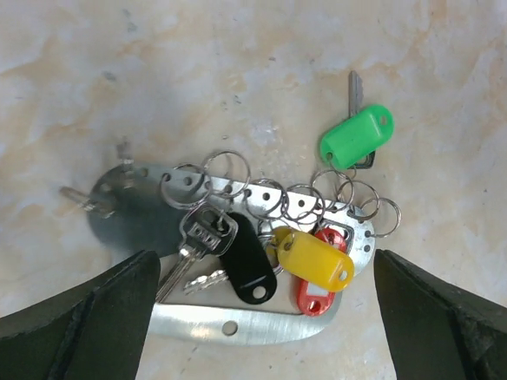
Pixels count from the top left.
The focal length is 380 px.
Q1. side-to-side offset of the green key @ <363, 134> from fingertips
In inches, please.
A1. It's 2 inches to the right.

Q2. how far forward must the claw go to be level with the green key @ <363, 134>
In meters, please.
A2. About 0.08 meters along the axis.

